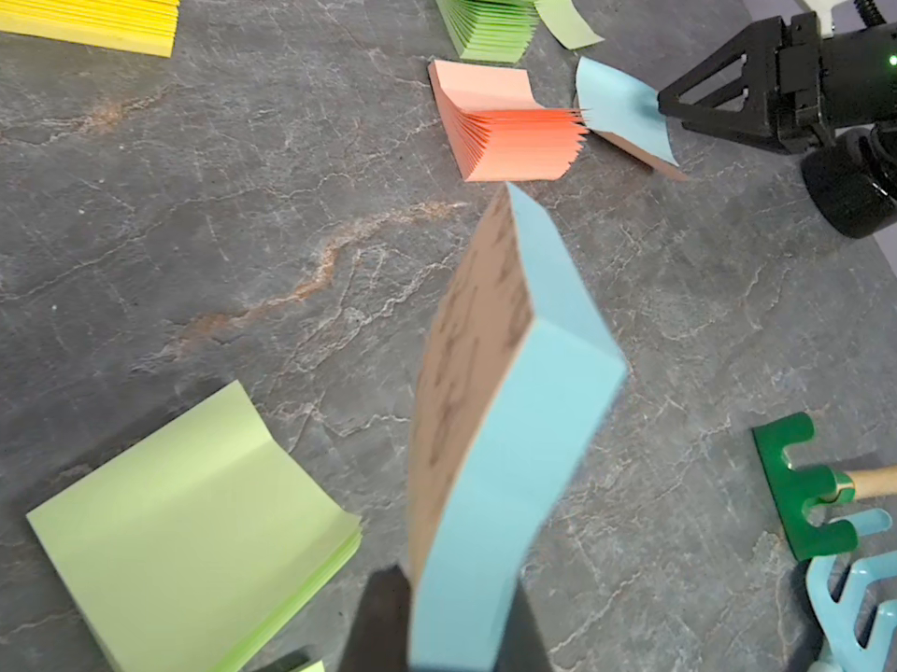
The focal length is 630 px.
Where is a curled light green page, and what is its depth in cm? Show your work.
Position in the image: (194, 541)
Edges: (135, 445), (264, 642)
Size in the image = sqrt((264 - 135)^2 + (642 - 445)^2) = 235 px
Physical size: about 7.4 cm
Depth = focal length * physical size / size in the image = 630 * 7.4 / 235 = 19.8 cm
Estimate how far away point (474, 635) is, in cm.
7.1
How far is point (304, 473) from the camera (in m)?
0.232
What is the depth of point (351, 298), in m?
0.293
